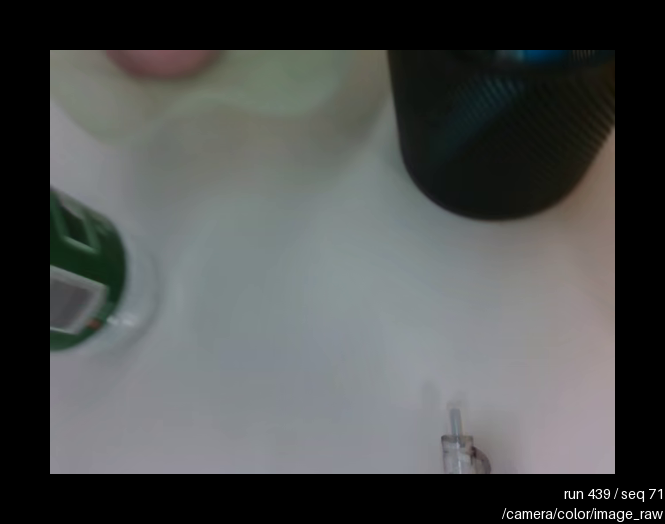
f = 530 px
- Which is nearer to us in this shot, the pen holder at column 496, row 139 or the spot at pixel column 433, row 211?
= pen holder at column 496, row 139
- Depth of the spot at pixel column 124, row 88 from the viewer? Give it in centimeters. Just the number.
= 26.6
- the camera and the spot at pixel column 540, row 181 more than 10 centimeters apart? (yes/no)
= Yes.
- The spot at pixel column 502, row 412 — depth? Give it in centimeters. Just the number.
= 20.0
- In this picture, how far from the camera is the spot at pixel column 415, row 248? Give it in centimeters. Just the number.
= 22.2
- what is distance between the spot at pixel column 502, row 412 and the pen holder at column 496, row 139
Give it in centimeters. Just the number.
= 10.2
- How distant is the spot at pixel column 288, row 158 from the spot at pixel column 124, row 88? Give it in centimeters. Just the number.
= 9.5
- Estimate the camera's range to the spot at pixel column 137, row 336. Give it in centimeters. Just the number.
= 23.4
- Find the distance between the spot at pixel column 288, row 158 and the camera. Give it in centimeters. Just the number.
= 24.2
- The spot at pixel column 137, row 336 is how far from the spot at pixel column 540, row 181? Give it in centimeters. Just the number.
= 17.5
